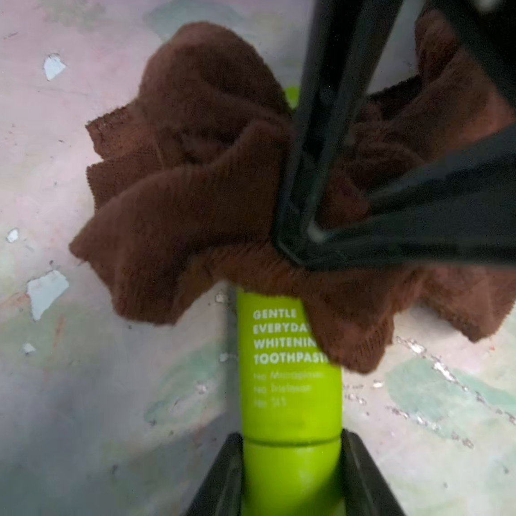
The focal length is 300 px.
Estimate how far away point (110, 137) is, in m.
0.103
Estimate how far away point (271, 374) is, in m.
0.084
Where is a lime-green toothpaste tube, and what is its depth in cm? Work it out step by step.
Pixel: (290, 382)
Edges: (240, 403), (341, 401)
Size in pixels = √((341 − 240)² + (403 − 401)²) = 101 px
Actual size ≈ 2.9 cm
Distance from the camera = focal length × actual size ÷ size in pixels = 300 × 2.9 ÷ 101 = 8.6 cm
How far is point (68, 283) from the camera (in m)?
0.108
